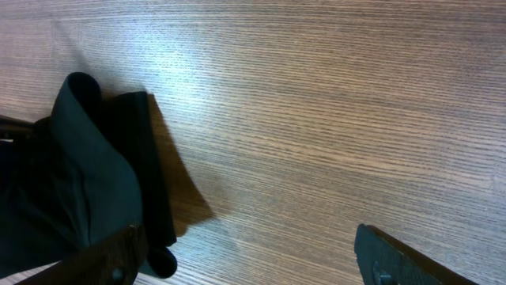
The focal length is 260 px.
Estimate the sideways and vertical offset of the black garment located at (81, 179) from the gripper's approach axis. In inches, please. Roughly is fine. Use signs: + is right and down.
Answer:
-7, 3
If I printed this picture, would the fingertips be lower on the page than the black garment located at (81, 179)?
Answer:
yes
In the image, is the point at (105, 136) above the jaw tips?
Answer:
yes
